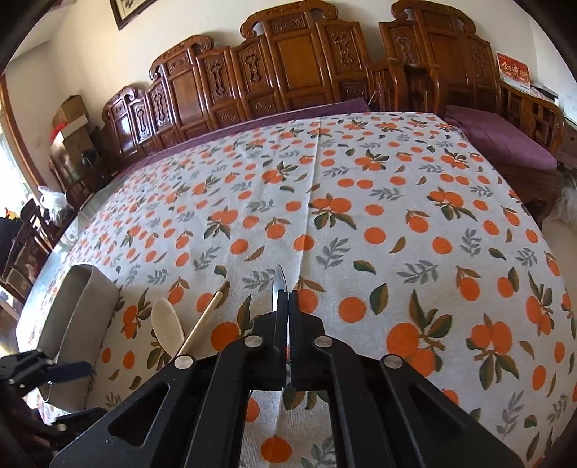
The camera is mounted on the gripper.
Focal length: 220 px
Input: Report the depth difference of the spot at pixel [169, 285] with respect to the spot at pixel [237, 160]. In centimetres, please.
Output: -18.2 cm
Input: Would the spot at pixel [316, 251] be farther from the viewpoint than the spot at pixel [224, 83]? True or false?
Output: false
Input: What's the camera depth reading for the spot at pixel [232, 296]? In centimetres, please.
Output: 19.4 cm
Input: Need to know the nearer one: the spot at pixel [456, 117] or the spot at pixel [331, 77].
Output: the spot at pixel [456, 117]
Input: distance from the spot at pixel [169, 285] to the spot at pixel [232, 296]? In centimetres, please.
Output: 8.8 cm
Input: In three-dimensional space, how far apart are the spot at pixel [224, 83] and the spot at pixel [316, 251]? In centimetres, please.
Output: 125.7 cm
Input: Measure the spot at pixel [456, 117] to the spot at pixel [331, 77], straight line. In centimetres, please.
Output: 63.1 cm
